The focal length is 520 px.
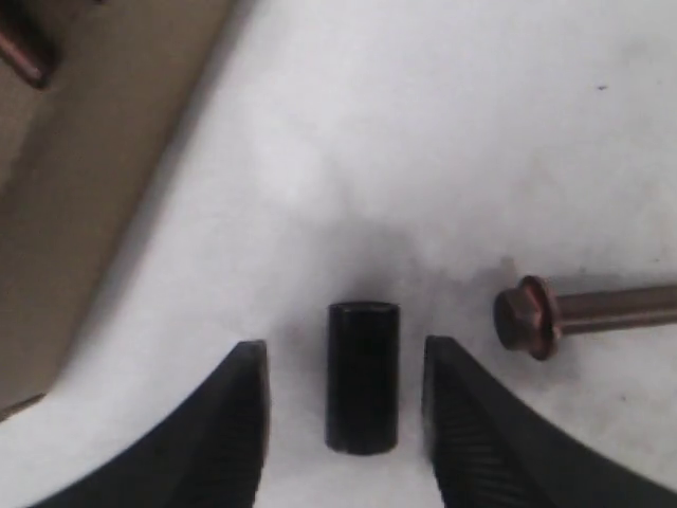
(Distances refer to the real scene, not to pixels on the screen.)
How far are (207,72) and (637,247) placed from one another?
0.13 m

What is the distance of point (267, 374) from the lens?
0.12 metres

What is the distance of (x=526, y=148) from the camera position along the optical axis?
0.15 metres

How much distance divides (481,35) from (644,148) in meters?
0.06

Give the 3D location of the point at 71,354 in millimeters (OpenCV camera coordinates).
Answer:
(-75, 34, 147)

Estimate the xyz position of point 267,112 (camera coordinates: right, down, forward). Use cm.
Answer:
(-2.1, -3.5, 15.2)

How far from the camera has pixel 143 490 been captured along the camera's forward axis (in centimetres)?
6.4

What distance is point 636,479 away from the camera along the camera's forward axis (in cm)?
6.6

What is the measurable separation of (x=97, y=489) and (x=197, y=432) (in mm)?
17

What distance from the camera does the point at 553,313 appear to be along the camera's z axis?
0.13m

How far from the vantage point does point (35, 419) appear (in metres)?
0.15

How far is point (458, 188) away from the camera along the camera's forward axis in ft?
0.49

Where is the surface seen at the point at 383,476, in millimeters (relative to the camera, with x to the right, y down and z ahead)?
(12, 68, 145)

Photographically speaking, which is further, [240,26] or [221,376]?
[240,26]

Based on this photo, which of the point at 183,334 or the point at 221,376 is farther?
the point at 183,334

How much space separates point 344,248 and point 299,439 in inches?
2.15

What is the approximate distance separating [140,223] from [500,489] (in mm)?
118

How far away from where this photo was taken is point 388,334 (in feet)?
0.42

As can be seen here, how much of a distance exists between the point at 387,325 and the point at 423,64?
0.253ft

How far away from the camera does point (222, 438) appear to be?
81mm
